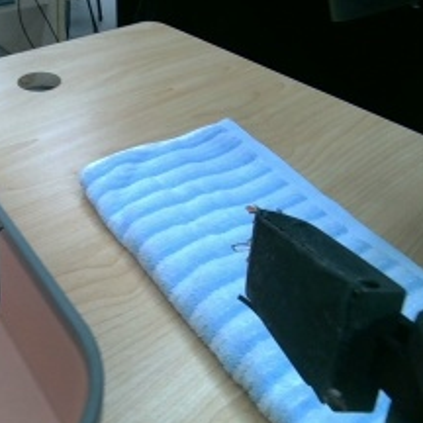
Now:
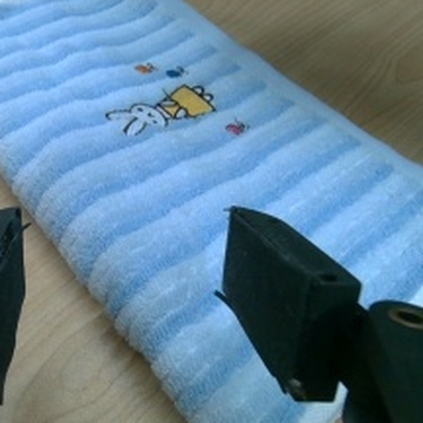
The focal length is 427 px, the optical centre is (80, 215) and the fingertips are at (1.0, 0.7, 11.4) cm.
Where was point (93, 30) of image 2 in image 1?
[210, 175]
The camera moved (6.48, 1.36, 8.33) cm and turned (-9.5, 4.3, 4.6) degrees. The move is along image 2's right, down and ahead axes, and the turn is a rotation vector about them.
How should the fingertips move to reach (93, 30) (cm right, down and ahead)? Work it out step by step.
Match in image 1: (210, 175)
Lens distortion: small
Corrected for the turn = (210, 175) rotated by (9.5, -4.3, -4.6) degrees = (173, 94)
Disparity in x = 173 - 93 = 80 px
Pixels from centre = 173 - 80 = 93 px
Depth = (focal length * move right - pixels from centre * move ahead) / disparity = (427 * 6.48 - 93 * 8.33) / 80 = (2766.96 - 774.69) / 80 = 1992.27 / 80 = 24.9 cm
Right of the camera = (x - centre x) * depth / focal length = (93 - 80) * 24.9 / 427 = 0.8 cm
Down from the camera = (y - centre y) * depth / focal length = (30 - 215) * 24.9 / 427 = -10.8 cm
Offset = (right, down, depth) - fingertips = (0.8, -10.8, 24.9) - (1.0, 0.7, 11.4) = (-0.2, -11.5, 13.5) cm
Between the fingers? no
